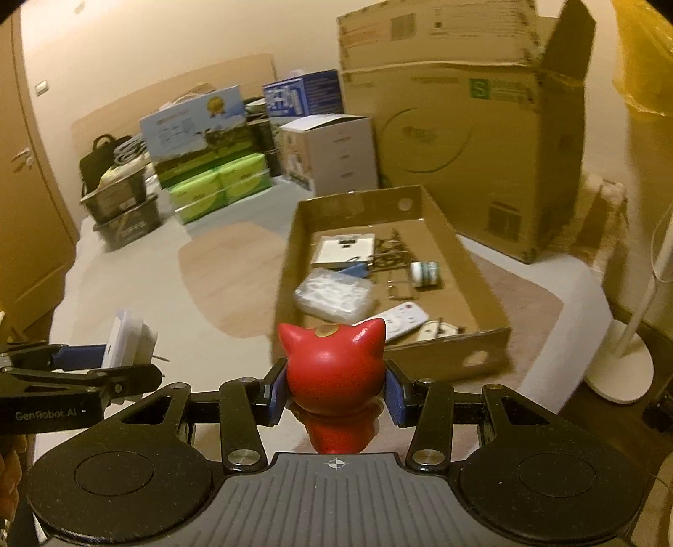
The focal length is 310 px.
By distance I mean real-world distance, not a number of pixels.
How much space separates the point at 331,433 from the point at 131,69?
2.025 metres

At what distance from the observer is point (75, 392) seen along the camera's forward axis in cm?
10.0

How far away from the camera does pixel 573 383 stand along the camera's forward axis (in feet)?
0.975

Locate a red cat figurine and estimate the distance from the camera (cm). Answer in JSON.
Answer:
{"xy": [332, 370], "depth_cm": 11.1}

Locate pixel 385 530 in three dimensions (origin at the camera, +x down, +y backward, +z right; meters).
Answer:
(0.038, -0.039, 0.008)

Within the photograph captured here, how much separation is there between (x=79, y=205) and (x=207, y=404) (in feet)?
6.605

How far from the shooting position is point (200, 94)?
4.379ft

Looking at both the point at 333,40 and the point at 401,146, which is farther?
the point at 333,40

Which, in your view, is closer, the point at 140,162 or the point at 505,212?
the point at 505,212

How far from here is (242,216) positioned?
66.8cm

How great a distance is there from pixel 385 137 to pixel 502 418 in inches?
20.79

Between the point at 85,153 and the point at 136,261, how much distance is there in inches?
51.55

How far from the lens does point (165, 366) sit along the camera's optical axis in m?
0.350

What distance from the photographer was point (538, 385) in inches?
10.27

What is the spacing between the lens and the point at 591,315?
0.324 m

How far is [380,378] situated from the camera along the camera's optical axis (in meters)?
0.119

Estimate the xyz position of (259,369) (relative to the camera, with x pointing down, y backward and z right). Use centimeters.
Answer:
(8.5, -33.0, -8.2)
